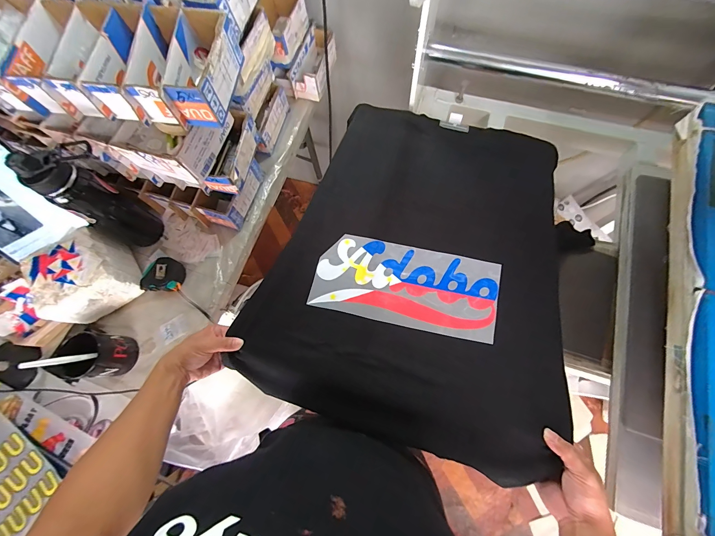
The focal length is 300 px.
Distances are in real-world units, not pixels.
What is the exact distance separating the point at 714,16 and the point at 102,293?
1.327m

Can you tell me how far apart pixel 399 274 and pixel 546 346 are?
9.91 inches

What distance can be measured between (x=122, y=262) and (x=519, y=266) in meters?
0.777

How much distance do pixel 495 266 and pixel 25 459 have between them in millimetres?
891

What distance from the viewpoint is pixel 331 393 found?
0.472m

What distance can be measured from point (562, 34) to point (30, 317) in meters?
1.355

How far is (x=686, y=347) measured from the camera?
14.39 inches

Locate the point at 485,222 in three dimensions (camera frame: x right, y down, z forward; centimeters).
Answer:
(23.3, -8.2, 54.6)

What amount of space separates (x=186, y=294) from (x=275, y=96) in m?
0.507

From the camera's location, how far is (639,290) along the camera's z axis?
503mm

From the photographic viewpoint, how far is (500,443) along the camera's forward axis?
0.447m

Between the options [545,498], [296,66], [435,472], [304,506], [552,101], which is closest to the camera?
[304,506]

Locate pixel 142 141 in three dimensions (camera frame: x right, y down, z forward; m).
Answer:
(-0.394, -0.233, 0.554)

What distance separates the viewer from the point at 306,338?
0.490 metres

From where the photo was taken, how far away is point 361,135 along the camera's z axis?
0.602 metres

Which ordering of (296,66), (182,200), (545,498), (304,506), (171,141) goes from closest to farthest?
(304,506)
(545,498)
(171,141)
(182,200)
(296,66)

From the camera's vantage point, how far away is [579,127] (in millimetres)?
754

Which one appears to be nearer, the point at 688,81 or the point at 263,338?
the point at 263,338

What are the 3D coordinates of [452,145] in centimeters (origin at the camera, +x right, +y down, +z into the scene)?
(19.2, -24.5, 60.5)

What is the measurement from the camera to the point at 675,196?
1.484 feet

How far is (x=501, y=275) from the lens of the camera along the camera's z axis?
50.3 cm

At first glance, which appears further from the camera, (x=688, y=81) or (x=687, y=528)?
(x=688, y=81)

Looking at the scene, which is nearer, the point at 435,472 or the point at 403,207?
the point at 403,207
